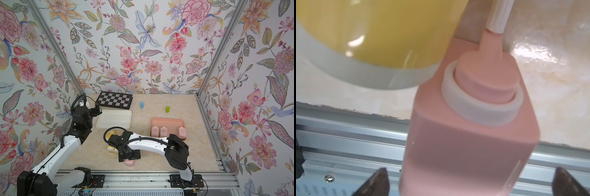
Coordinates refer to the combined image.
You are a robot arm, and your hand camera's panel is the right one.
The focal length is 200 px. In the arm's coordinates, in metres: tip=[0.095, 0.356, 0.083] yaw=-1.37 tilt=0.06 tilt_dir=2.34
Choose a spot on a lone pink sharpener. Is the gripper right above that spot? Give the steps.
Lone pink sharpener: pixel (466, 144)
Spot straight below the gripper: (472, 182)
Gap right in the picture ≈ -0.002 m
Gap up in the picture ≈ 0.029 m
Picture right, in the arm's axes = (cos(yaw), sin(yaw)) = (cos(-1.37), sin(-1.37)) = (0.199, -0.980)
Picture up, in the arm's axes = (-sin(yaw), cos(yaw)) = (0.980, 0.199)
Move = gap right × picture right + gap up × picture up = -0.002 × (0.199, -0.980) + 0.029 × (0.980, 0.199) = (0.028, 0.008) m
Target = tip + move = (0.095, 0.356) + (0.028, 0.008) = (0.123, 0.364) m
Length of the move = √(0.028² + 0.008²) = 0.029 m
Lined up (within 0.02 m)? 0.029 ≥ 0.02, so no
